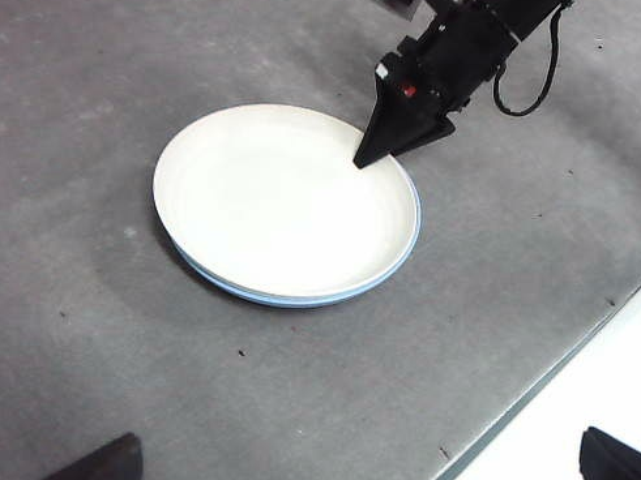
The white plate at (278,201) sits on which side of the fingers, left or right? left
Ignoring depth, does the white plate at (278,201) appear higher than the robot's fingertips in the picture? yes
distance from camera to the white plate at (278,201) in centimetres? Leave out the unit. 48.1
